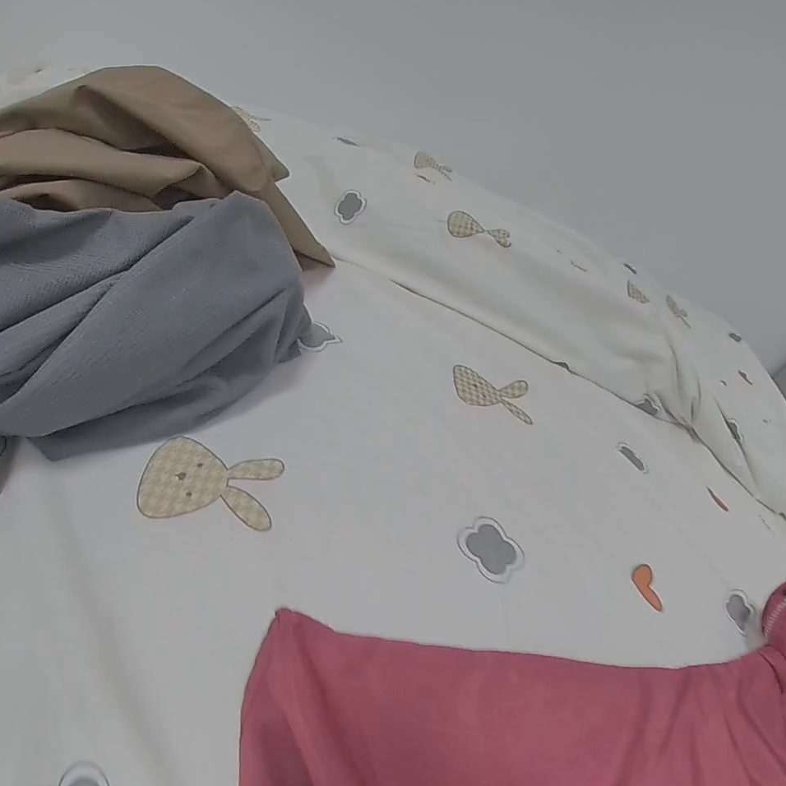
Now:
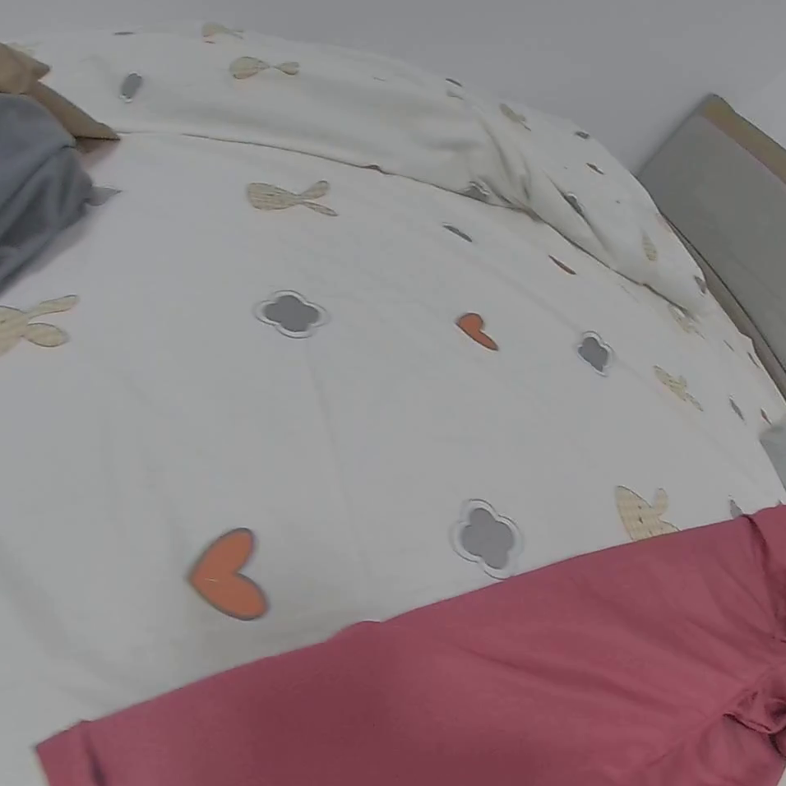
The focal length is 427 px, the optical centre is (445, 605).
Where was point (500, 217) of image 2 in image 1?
[666, 436]
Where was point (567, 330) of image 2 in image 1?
[719, 585]
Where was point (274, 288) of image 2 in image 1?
[476, 513]
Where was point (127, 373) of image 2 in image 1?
[328, 587]
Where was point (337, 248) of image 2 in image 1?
[533, 469]
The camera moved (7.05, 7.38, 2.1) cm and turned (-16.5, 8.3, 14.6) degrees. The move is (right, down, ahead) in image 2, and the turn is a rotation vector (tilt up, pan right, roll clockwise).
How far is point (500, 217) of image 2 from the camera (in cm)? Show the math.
In image 1: (666, 436)
Lens distortion: too large to triangulate
Estimated depth ≈ 41.2 cm
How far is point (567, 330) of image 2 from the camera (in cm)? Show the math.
In image 1: (719, 585)
Lens distortion: too large to triangulate
Estimated depth ≈ 36.8 cm
